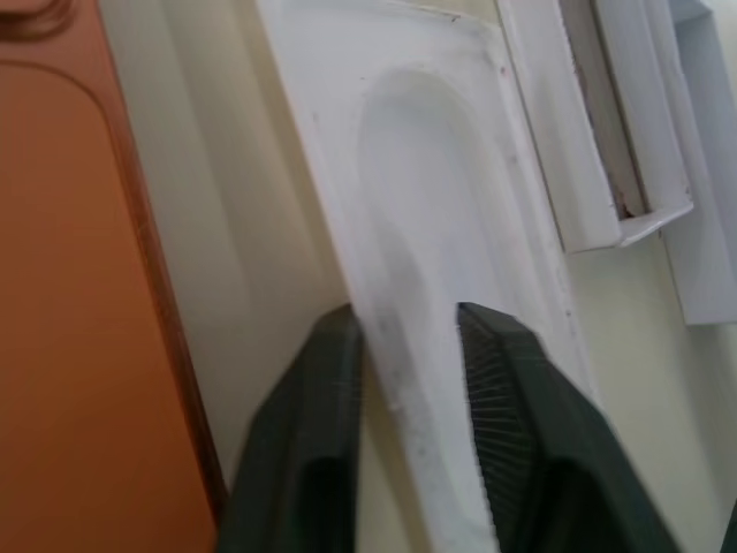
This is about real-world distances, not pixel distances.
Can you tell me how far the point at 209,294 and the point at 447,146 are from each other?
96mm

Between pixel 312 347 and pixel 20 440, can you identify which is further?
pixel 312 347

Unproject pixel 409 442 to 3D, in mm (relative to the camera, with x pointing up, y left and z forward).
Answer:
(-39, -10, 107)

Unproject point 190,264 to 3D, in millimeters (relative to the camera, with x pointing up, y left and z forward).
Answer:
(3, 35, 89)

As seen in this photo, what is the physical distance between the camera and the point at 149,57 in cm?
9.1

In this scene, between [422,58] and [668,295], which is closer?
[422,58]

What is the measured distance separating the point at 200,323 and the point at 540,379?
0.201 feet

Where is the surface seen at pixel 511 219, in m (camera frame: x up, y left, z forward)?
(0.022, -0.053, 0.169)

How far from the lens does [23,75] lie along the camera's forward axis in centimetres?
6.4

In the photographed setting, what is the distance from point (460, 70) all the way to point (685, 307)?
8.17 inches

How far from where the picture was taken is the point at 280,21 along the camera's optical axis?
0.109 meters

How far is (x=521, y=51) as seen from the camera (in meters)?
0.172

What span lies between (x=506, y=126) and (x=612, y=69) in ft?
0.320

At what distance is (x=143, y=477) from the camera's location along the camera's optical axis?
0.231 feet

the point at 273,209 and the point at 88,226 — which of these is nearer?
the point at 88,226

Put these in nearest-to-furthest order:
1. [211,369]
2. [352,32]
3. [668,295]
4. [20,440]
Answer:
1. [20,440]
2. [211,369]
3. [352,32]
4. [668,295]

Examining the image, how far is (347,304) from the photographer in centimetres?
10.5

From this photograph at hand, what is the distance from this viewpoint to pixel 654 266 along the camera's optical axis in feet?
0.819

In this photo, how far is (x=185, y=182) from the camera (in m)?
0.092

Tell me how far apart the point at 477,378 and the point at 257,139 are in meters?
0.071

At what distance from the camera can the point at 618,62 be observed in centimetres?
22.3

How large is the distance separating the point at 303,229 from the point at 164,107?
3.8cm

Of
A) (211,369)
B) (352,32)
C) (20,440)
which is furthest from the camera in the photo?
(352,32)
